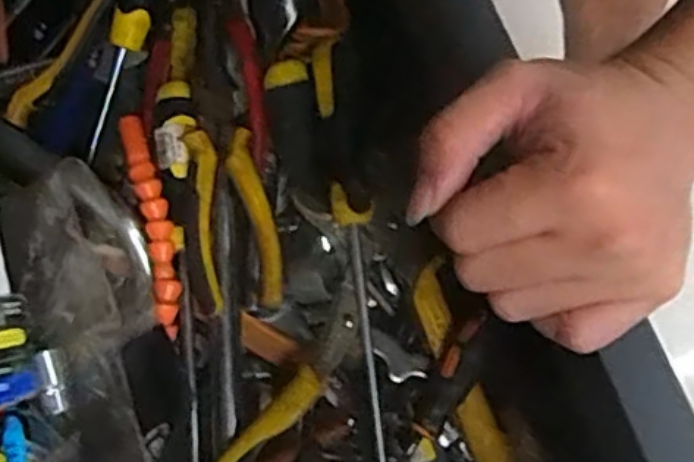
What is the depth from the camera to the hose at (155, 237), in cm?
49.6
